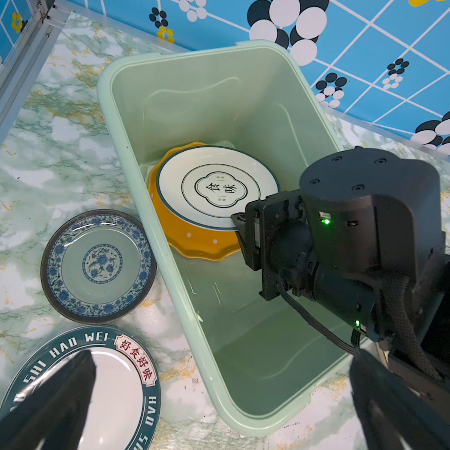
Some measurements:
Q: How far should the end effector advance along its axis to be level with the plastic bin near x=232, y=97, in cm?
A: Still 36.9 centimeters.
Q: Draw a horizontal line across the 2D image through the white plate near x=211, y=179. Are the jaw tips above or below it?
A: In the 2D image, the jaw tips are below the white plate near x=211, y=179.
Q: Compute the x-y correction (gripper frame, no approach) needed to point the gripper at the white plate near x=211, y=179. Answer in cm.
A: Move 0.8 centimeters left and 3.2 centimeters down.
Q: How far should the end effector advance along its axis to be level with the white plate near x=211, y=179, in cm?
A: Still 27.6 centimeters.
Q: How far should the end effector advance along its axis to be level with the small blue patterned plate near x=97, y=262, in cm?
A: Still 25.6 centimeters.
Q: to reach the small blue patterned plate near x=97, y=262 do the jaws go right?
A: No.
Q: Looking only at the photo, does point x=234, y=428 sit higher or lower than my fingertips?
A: In the photo, point x=234, y=428 appears lower than the fingertips.
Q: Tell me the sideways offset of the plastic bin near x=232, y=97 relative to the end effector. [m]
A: Close to 0.023 meters right.
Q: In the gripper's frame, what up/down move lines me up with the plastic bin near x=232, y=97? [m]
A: Shift 0.059 meters up.
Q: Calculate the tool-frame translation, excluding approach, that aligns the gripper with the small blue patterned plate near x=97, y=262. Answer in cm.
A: It's 17.9 centimeters left and 14.6 centimeters down.
